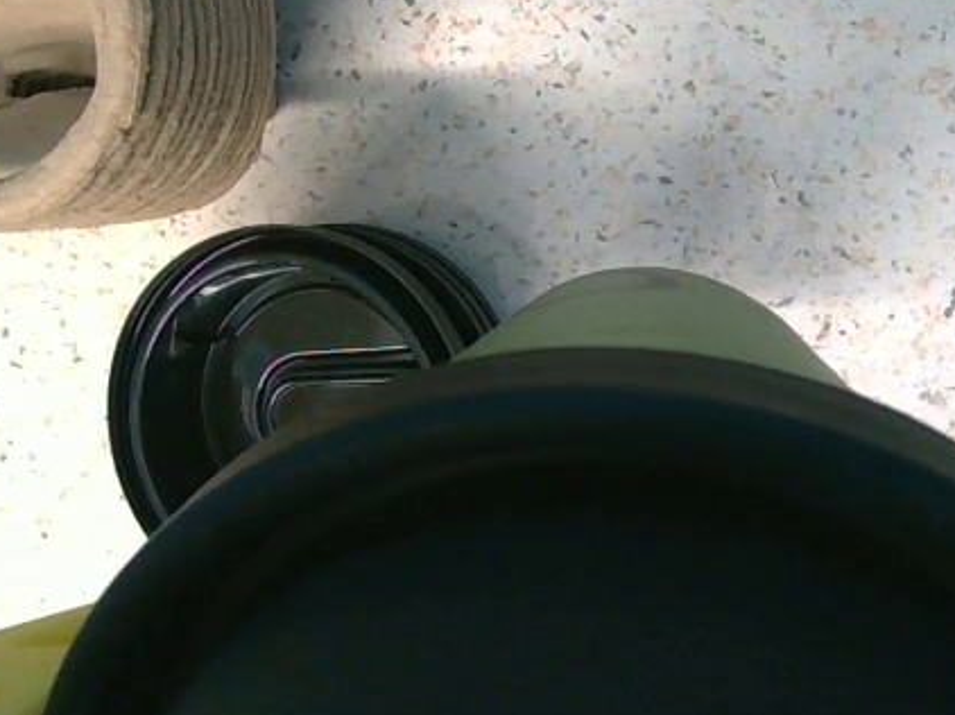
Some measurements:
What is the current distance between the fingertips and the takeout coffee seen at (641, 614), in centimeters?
Estimated at 4.1 centimeters.

